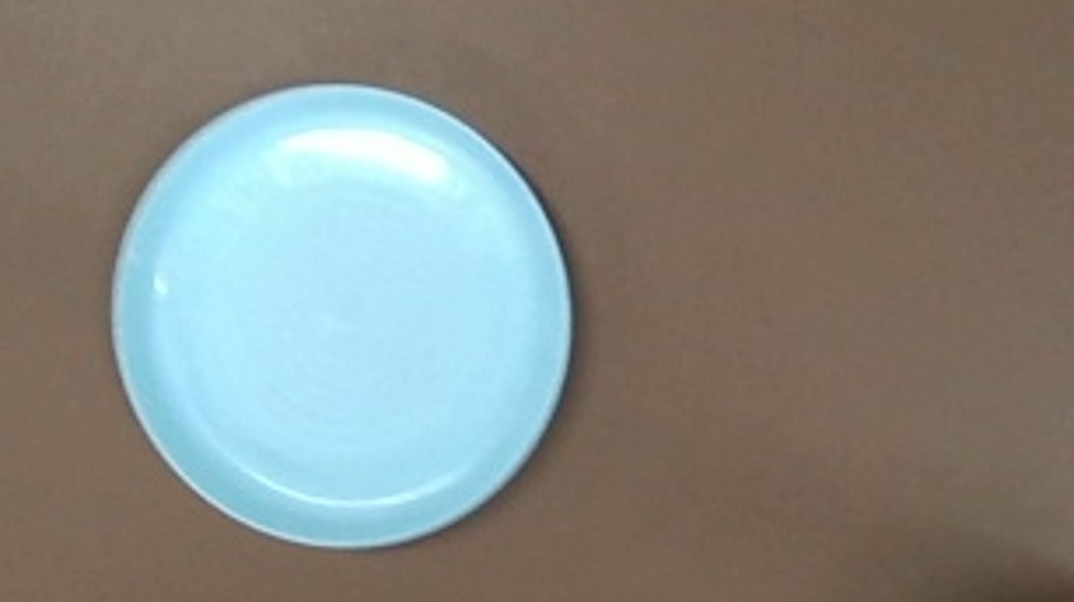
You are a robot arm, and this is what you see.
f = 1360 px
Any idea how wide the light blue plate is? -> About 19 cm.
